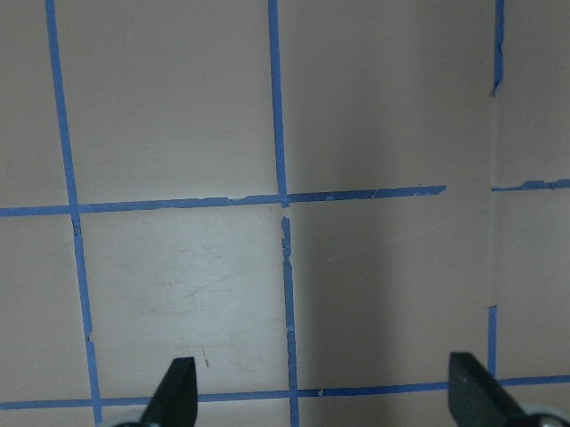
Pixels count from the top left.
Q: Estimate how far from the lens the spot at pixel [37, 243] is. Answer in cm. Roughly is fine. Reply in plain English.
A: Along the camera's viewing axis, the spot at pixel [37, 243] is 48 centimeters out.
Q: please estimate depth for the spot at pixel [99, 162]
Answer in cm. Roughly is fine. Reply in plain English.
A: Measured from the camera, the spot at pixel [99, 162] is 46 centimeters away.
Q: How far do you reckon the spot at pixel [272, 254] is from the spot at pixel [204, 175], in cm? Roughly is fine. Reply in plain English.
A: Taking depth into account, the spot at pixel [272, 254] and the spot at pixel [204, 175] are 12 centimeters apart.
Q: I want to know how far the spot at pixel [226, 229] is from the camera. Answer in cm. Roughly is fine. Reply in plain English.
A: The spot at pixel [226, 229] lies at roughly 47 centimeters from the camera.
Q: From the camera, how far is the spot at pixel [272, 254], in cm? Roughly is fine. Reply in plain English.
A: Measured from the camera, the spot at pixel [272, 254] is 48 centimeters away.
